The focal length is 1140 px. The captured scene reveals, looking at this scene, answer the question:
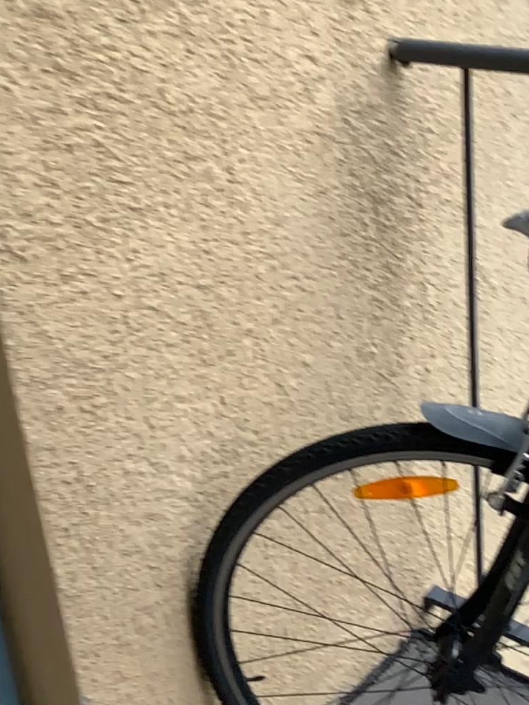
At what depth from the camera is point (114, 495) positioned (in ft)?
4.67

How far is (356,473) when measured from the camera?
170 cm

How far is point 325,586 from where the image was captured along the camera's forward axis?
5.92 ft

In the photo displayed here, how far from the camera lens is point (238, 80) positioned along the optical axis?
1.41m

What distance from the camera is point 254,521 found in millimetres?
1464

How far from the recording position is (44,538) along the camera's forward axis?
1.39 metres

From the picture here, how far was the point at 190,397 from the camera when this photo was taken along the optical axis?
1.49 metres

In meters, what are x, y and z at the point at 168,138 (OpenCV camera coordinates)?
(-0.11, -0.25, 1.35)

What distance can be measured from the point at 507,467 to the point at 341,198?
458 mm

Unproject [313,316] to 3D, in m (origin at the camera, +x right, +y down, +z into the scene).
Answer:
(0.07, -0.05, 1.62)

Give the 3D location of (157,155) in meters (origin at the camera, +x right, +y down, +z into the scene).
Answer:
(-0.13, -0.23, 1.34)

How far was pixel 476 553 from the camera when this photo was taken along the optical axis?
2.07 metres

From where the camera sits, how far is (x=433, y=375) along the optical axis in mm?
1848
